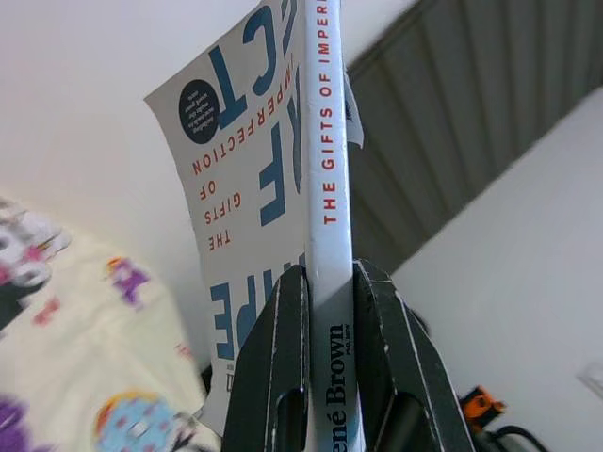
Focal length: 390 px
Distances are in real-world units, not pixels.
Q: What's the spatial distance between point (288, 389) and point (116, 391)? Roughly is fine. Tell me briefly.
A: I'd say 68 cm.
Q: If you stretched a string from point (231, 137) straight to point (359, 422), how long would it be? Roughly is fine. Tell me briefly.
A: Best guess: 14 cm.
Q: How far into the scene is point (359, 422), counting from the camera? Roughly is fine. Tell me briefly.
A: Depth: 9 cm.
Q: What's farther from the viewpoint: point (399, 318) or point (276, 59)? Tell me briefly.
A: The farther one is point (276, 59).
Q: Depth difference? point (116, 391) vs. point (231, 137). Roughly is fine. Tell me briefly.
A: Something like 44 cm.
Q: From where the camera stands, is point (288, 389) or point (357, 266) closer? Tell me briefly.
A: Pretty sure it's point (288, 389).
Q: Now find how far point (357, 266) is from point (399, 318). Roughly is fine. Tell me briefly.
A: Around 2 cm, point to point.
